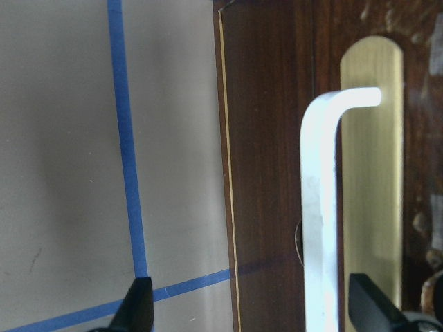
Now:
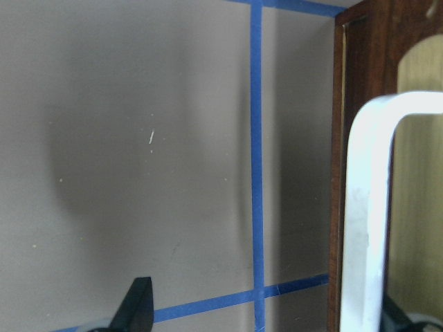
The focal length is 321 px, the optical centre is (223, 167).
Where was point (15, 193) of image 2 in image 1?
out of view
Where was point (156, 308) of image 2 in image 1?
[16, 325]
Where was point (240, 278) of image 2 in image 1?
[119, 285]
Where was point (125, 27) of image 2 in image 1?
out of view
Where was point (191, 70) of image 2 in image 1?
[36, 61]
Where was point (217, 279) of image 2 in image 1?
[91, 288]
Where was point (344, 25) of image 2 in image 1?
[219, 11]
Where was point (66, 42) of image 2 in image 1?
out of view
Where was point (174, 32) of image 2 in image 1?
[9, 19]
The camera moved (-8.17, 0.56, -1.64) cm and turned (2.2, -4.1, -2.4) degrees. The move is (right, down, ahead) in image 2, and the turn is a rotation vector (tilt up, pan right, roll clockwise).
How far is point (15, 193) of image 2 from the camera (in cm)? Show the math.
Match in image 1: out of view, so can't triangulate
Depth by eye ≈ 20.4 cm
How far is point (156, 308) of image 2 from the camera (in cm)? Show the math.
Match in image 1: (16, 325)
Lens distortion: small
Corrected for the turn = (16, 325) rotated by (-2.2, 4.1, 2.4) degrees = (37, 325)
Disparity in x = 37 - 156 = -119 px
Pixels from centre = 37 - 223 = -186 px
Depth = (focal length × move right - pixels from centre × move ahead) / disparity = (321 × (-8.17) - (-186) × (-1.64)) / (-119) = (-2622.57 - 305.04) / (-119) = -2927.61 / (-119) = 24.6 cm
